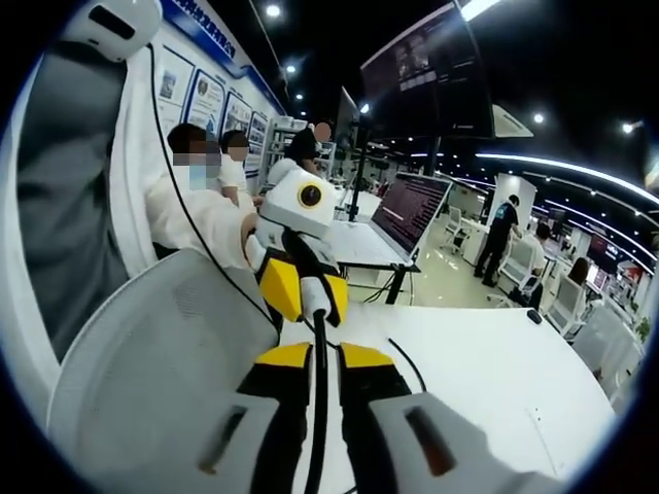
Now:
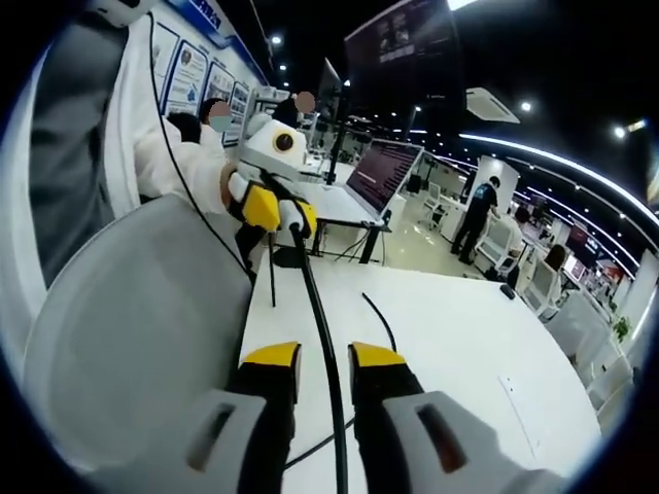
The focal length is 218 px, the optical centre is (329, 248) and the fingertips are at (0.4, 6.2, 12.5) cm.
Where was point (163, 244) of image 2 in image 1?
[184, 300]
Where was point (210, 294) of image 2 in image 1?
[235, 350]
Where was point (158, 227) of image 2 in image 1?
[176, 284]
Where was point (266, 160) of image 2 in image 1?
[290, 216]
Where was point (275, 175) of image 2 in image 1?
[301, 233]
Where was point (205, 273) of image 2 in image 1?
[229, 329]
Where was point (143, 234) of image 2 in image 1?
[162, 291]
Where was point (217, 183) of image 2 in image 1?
[237, 238]
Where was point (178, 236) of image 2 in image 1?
[199, 291]
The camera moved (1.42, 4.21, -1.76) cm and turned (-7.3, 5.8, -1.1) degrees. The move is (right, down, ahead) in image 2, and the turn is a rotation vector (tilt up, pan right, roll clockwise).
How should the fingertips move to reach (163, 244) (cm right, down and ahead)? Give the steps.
Same point in image 1: (184, 300)
Lens distortion: too large to triangulate
Estimated depth ≈ 21.9 cm
Right of the camera ≈ -21.2 cm
Down from the camera ≈ -0.5 cm
From the fingertips = (right, down, depth) - fingertips = (-21.2, -0.5, 21.9) - (0.4, 6.2, 12.5) = (-21.6, -6.7, 9.4) cm
Between the fingers? no
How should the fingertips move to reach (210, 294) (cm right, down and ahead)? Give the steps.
Same point in image 1: (235, 350)
Lens distortion: too large to triangulate
Estimated depth ≈ 30.3 cm
Right of the camera ≈ -18.8 cm
Down from the camera ≈ 7.3 cm
From the fingertips = (right, down, depth) - fingertips = (-18.8, 7.3, 30.3) - (0.4, 6.2, 12.5) = (-19.2, 1.1, 17.8) cm
Between the fingers? no
